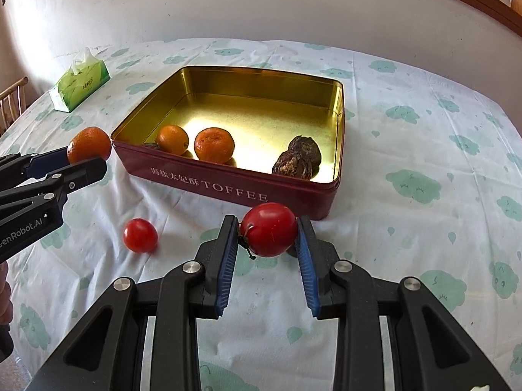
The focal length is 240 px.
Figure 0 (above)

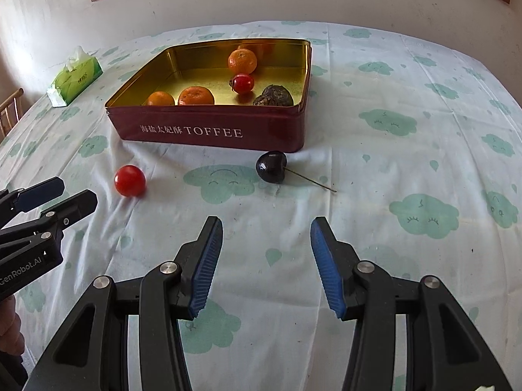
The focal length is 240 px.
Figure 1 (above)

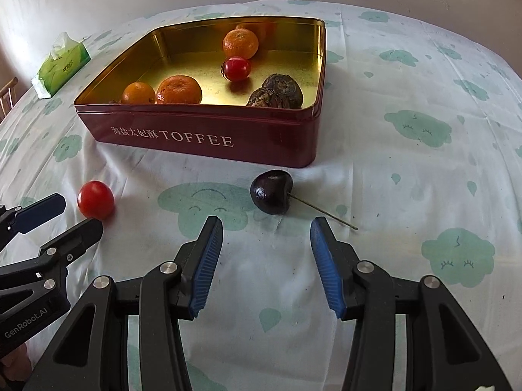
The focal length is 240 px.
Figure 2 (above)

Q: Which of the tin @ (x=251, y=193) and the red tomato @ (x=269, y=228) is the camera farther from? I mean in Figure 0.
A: The more distant is the tin.
